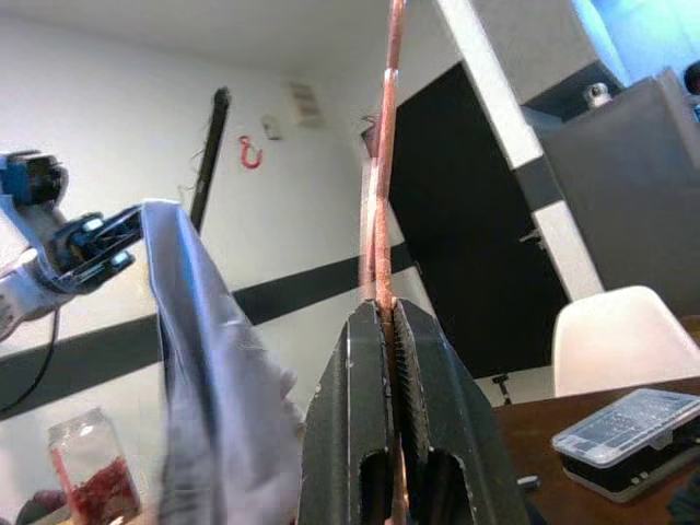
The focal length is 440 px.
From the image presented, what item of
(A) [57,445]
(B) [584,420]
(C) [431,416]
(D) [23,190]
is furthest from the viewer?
(A) [57,445]

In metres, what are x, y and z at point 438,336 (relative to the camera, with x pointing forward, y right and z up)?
(0.089, 0.018, -0.016)

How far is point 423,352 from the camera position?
0.083 metres

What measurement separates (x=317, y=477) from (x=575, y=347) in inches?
47.22

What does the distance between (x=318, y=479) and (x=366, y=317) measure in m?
0.038

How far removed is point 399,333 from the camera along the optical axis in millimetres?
93

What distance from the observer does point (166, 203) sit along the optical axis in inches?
15.18

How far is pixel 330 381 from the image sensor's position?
8.1cm

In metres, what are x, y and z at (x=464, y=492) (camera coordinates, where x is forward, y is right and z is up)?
(0.064, 0.016, -0.034)

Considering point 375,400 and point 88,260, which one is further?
point 88,260

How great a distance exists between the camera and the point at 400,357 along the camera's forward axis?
8.8 cm

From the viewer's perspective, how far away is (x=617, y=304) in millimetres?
1066

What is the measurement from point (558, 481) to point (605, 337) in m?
0.661

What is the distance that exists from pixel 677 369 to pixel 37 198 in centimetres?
115.3

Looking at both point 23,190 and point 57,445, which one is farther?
point 57,445

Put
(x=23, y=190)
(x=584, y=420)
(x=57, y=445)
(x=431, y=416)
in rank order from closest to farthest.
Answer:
(x=431, y=416) → (x=23, y=190) → (x=584, y=420) → (x=57, y=445)

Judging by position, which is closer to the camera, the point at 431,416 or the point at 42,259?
the point at 431,416

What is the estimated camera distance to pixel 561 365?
1119 mm

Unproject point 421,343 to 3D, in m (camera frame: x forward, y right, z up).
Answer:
(0.085, 0.014, -0.017)

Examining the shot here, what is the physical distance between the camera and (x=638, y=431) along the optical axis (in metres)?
0.473

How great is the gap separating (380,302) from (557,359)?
1173mm

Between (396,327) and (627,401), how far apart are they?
58.4 centimetres

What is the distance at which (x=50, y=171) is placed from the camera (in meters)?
0.430
